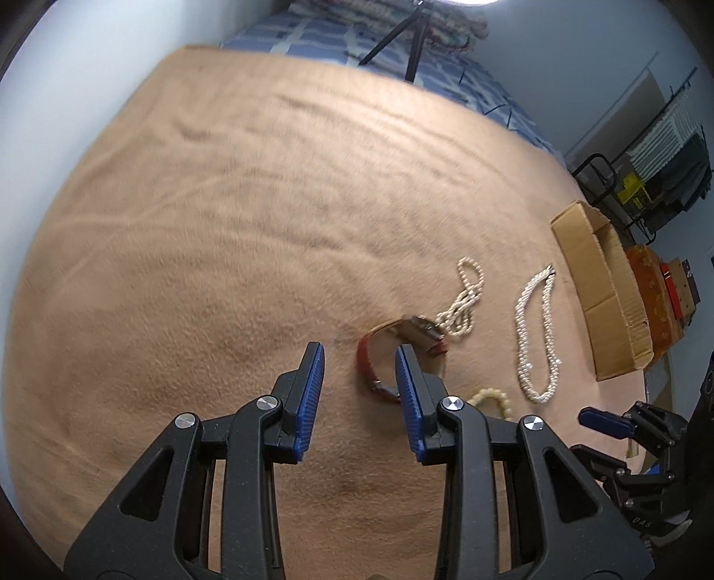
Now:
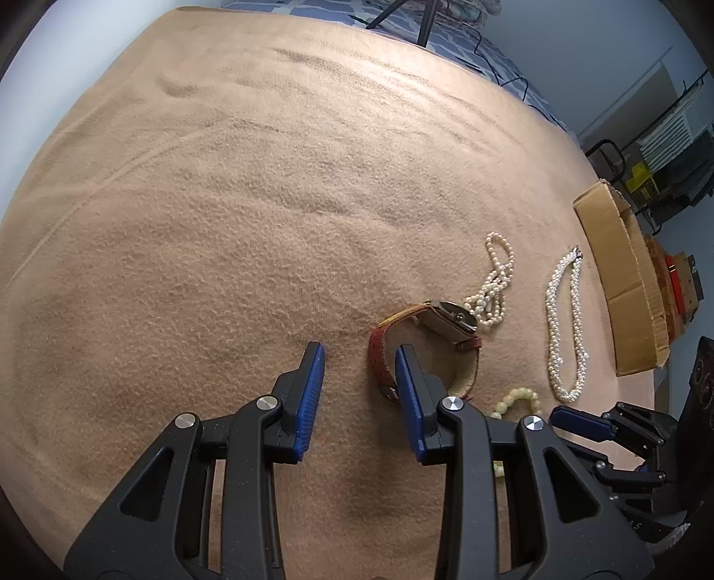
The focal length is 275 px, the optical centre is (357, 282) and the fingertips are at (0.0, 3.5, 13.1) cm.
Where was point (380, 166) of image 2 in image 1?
[367, 207]
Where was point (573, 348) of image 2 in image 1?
[544, 355]
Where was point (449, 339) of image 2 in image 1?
[422, 346]
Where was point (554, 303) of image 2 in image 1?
[522, 316]
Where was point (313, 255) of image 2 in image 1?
[313, 282]
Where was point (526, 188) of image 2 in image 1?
[501, 215]
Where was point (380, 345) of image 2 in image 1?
[365, 349]
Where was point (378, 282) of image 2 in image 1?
[364, 302]
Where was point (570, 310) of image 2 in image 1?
[542, 322]
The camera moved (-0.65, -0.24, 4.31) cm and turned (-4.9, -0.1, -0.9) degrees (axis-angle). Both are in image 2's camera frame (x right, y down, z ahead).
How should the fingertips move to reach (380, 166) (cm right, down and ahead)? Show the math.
In image 1: (367, 207)
Lens distortion: too large to triangulate
Depth ≈ 18.2 cm
Right of the camera ≈ 1.7 cm
Down from the camera ≈ -8.2 cm
Offset = (right, down, depth) − fingertips = (1.7, -8.2, 18.2) − (0.0, 3.5, 13.1) = (1.7, -11.7, 5.1) cm
Between the fingers? no
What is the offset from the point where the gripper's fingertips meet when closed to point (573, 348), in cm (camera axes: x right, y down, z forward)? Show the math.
In image 1: (544, 355)
Lens distortion: too large to triangulate
Depth ≈ 19.2 cm
Right of the camera ≈ 20.2 cm
Down from the camera ≈ 6.2 cm
Offset = (right, down, depth) − fingertips = (20.2, 6.2, 19.2) − (0.0, 3.5, 13.1) = (20.2, 2.7, 6.1) cm
Between the fingers? no
